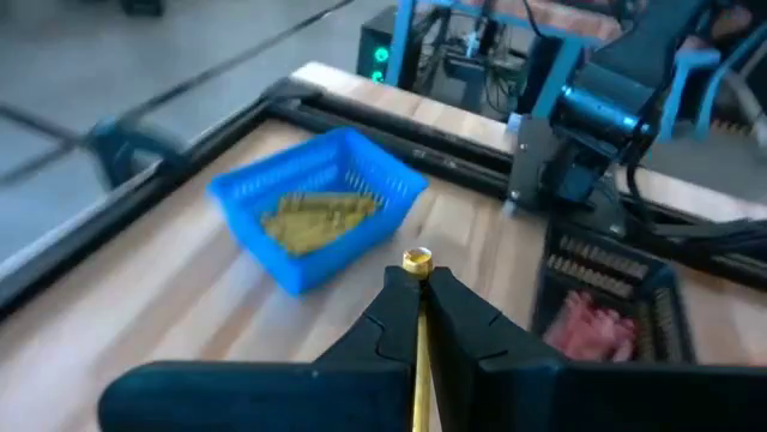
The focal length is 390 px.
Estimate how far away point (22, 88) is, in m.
1.918
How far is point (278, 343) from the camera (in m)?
0.280
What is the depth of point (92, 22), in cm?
257.0
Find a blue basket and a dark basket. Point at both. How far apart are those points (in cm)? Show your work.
Blue basket: pixel (337, 163), depth ≈ 40.2 cm
Dark basket: pixel (590, 264), depth ≈ 35.4 cm
Offset in the image plane ≈ 25.7 cm
Depth offset = 40.2 - 35.4 = 4.8 cm
Distance = √(offset in the image plane² + depth offset²) = √(25.7² + 4.8²) = 26.1 cm
